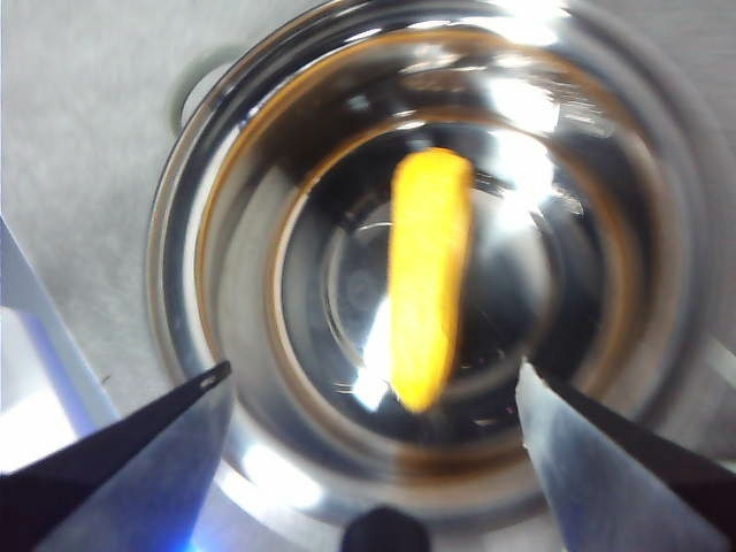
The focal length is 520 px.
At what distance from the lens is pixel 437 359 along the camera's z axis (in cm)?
23.9

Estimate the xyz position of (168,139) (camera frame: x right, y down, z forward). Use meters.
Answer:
(-0.164, -0.106, 0.409)

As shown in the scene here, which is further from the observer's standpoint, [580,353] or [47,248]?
[47,248]

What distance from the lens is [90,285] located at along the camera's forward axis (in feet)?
1.293

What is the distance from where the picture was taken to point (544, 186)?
281 millimetres

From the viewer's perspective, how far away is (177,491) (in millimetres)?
55

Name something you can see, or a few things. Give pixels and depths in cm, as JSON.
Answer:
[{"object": "corn", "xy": [428, 276], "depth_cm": 24.3}]

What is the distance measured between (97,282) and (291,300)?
0.188 meters

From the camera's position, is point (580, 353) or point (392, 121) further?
point (392, 121)

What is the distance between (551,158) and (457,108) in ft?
0.181

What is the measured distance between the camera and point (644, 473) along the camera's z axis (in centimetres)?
6.7

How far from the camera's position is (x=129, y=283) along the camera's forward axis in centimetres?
38.6

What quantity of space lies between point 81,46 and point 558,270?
444mm

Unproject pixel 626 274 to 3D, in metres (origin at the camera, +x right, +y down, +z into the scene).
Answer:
(0.119, 0.000, 0.249)

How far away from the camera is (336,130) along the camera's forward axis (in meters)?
0.284

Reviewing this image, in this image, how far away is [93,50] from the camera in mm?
452

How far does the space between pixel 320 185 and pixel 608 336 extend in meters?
0.173

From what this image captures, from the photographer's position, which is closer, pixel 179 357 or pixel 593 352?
pixel 179 357
